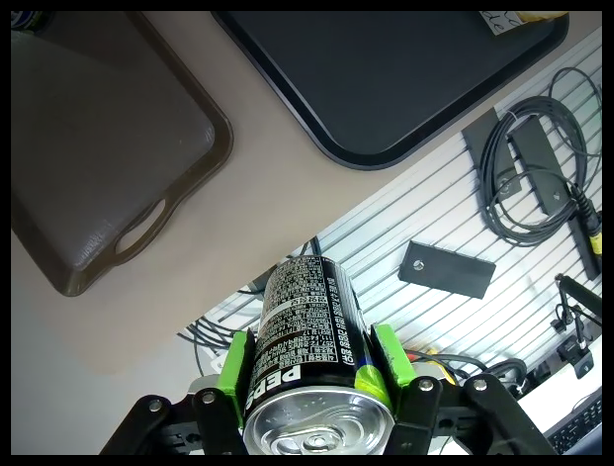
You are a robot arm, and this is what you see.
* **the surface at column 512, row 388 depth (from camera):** 23.0 inches
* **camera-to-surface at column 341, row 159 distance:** 13.1 inches
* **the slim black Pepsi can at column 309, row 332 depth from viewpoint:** 5.4 inches
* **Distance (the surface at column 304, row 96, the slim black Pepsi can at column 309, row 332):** 9.7 inches
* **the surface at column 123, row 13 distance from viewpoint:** 11.2 inches
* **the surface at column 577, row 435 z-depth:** 22.1 inches
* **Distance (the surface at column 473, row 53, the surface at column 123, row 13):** 14.1 inches
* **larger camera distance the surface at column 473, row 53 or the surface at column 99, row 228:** the surface at column 99, row 228
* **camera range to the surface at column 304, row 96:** 12.5 inches
